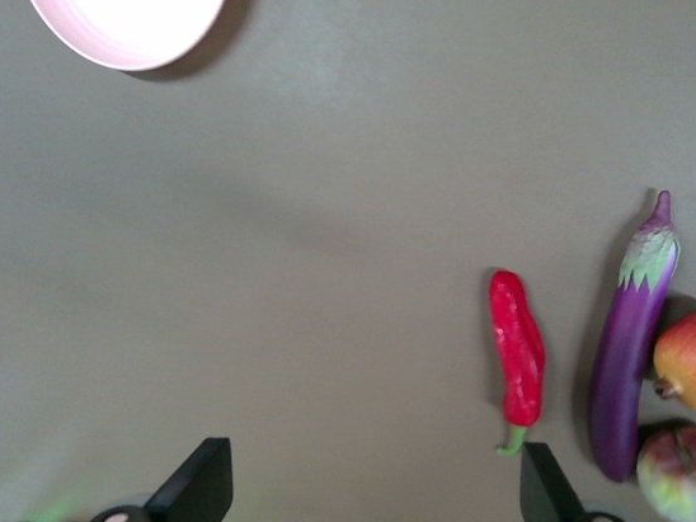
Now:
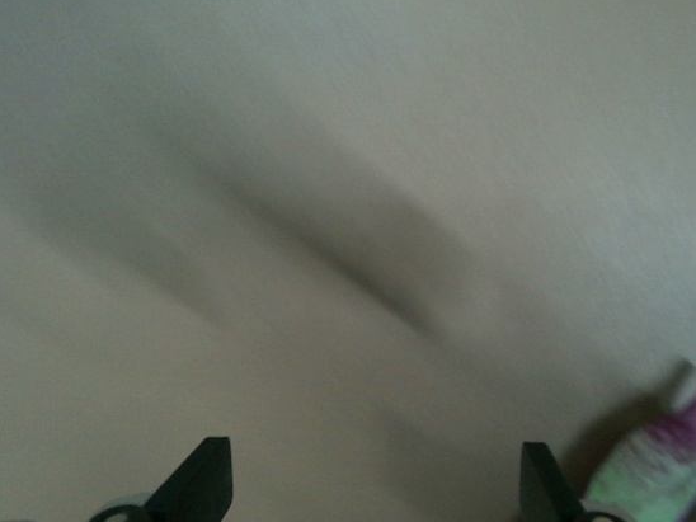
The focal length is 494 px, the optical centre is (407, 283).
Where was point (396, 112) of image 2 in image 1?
[451, 108]
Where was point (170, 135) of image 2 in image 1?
[348, 156]
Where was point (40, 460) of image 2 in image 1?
[310, 362]
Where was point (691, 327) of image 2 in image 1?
[640, 164]
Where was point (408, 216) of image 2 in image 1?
[471, 157]
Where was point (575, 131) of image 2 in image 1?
[539, 86]
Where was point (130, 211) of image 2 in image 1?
[335, 201]
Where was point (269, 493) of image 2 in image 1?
[439, 343]
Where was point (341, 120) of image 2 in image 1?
[426, 121]
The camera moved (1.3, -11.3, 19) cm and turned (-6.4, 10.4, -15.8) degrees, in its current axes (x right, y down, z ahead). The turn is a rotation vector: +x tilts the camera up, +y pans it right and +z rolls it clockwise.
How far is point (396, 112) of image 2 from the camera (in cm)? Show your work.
In image 1: (451, 108)
Lens distortion: small
With the camera's turn undone = (451, 108) rotated by (6.4, -10.4, 15.8) degrees = (418, 53)
Parallax in y = 53 − 112 = -59 px
Pixels from centre = 53 − 283 = -230 px
Depth = (focal length × move down − pixels from centre × move ahead) ÷ parallax = (494 × (-11.3) − (-230) × 19) ÷ (-59) = (-5582.2 − (-4370)) ÷ (-59) = -1212.2 ÷ (-59) = 20.5 cm
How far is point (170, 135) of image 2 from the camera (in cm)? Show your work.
In image 1: (348, 156)
Lens distortion: small
With the camera's turn undone = (348, 156) rotated by (6.4, -10.4, 15.8) degrees = (299, 65)
Parallax in x = 299 − 170 = 129 px
Pixels from centre = 299 − 407 = -108 px
Depth = (focal length × move right − pixels from centre × move ahead) ÷ parallax = (494 × 1.3 − (-108) × 19) ÷ 129 = (642.2 − (-2052)) ÷ 129 = 2694.2 ÷ 129 = 20.9 cm
